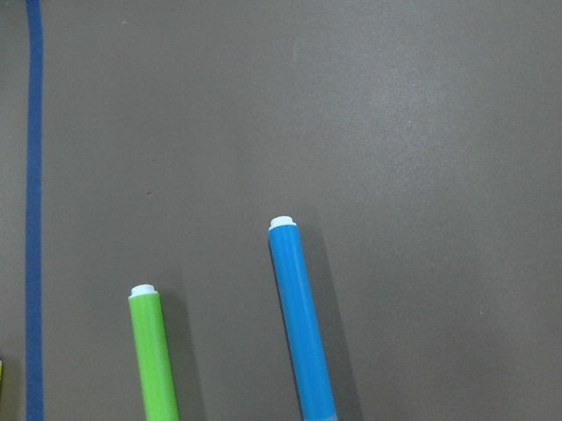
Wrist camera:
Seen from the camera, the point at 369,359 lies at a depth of 20.1 centimeters.
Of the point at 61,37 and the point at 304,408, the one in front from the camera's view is the point at 304,408.
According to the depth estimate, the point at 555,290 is 19.6 centimeters from the camera.
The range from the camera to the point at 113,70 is 27.3 centimeters.
